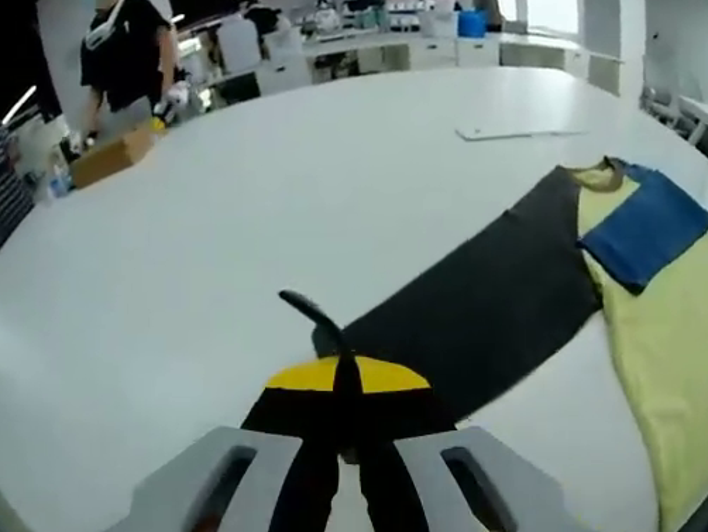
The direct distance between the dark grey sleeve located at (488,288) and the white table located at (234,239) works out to 27 centimetres.
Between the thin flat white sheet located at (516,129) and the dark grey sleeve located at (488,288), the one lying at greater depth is the thin flat white sheet.
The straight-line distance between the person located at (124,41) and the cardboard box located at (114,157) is 52 centimetres.
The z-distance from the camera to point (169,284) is 29 centimetres.
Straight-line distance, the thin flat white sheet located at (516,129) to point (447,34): 211 centimetres.
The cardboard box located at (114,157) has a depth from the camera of 60 centimetres.
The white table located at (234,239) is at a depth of 33 centimetres.
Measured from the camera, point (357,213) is 33 centimetres away.
